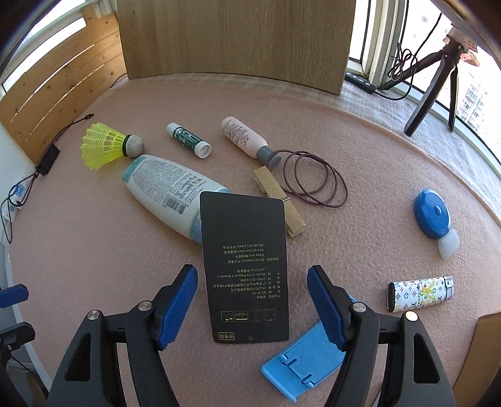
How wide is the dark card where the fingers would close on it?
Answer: 4.9 cm.
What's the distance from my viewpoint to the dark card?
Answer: 11.1 cm.
